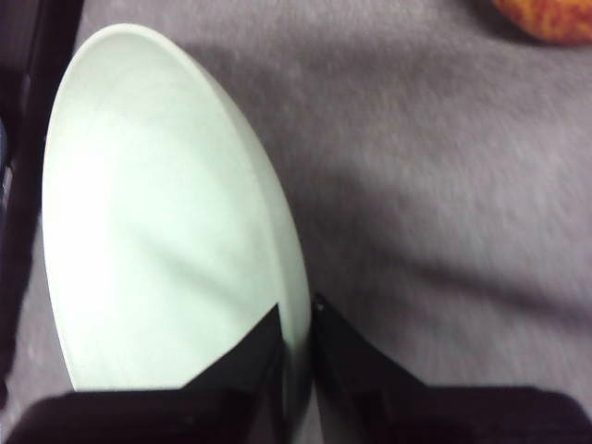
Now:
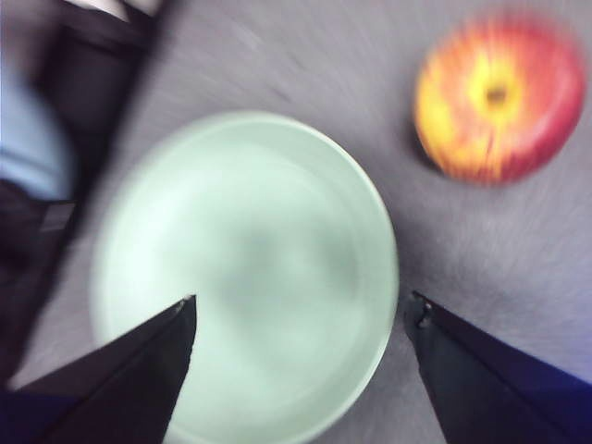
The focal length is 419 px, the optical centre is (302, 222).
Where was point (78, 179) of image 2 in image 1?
[20, 146]
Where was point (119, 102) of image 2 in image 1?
[48, 33]
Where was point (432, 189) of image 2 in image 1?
[504, 76]
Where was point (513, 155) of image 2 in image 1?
out of view
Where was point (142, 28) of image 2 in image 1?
out of view
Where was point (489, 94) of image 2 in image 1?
out of view
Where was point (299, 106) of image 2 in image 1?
out of view
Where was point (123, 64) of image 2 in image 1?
out of view
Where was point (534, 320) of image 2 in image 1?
out of view
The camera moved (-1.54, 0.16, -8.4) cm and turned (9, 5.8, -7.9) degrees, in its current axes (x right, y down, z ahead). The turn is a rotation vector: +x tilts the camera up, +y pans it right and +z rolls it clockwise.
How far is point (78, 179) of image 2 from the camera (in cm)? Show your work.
Same point in image 1: (20, 146)
Lens distortion: small
With the camera's turn undone = (20, 146) rotated by (-9, -5.8, 7.9) degrees = (-29, 167)
Shift in x = -29 − 78 = -107 px
Pixels from centre = -29 − 302 = -331 px
Depth = (focal length × move right − pixels from centre × move ahead) ÷ shift = (419 × (-1.54) − (-331) × (-8.4)) ÷ (-107) = (-645.26 − 2780.4) ÷ (-107) = -3425.66 ÷ (-107) = 32.0 cm
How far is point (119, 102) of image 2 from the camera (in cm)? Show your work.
Same point in image 1: (48, 33)
Lens distortion: small
With the camera's turn undone = (48, 33) rotated by (-9, -5.8, 7.9) degrees = (30, 63)
Shift in x = 30 − 119 = -89 px
Pixels from centre = 30 − 302 = -272 px
Depth = (focal length × move right − pixels from centre × move ahead) ÷ shift = (419 × (-1.54) − (-272) × (-8.4)) ÷ (-89) = (-645.26 − 2284.8) ÷ (-89) = -2930.06 ÷ (-89) = 32.9 cm
